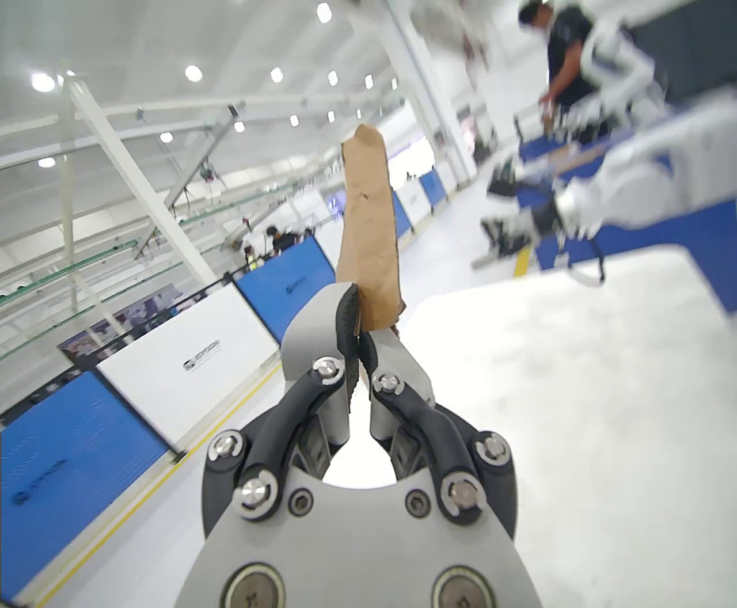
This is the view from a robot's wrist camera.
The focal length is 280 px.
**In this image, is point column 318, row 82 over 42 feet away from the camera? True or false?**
false

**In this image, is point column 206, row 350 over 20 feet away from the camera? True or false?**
false

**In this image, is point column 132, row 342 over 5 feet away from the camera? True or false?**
true

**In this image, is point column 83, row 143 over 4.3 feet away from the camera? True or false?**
true

